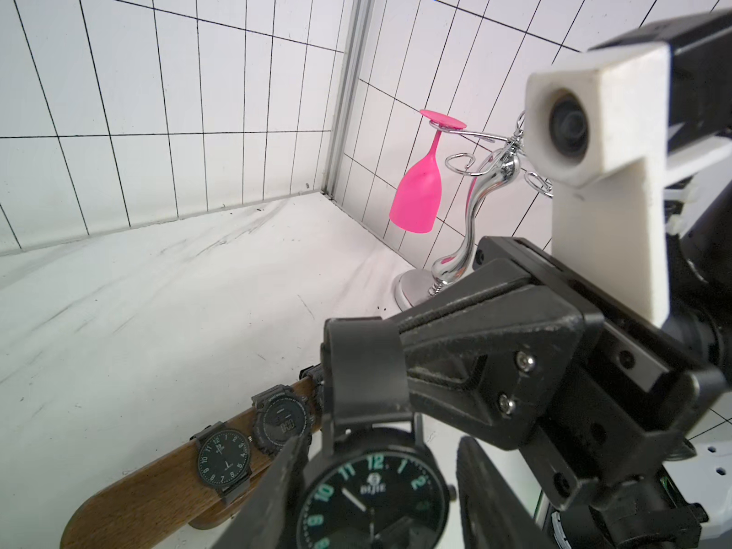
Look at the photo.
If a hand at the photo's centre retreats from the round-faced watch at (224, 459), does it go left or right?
Right
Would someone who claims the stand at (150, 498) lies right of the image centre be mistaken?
Yes
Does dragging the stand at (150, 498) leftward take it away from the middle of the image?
Yes
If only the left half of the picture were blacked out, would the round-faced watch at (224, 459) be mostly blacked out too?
Yes
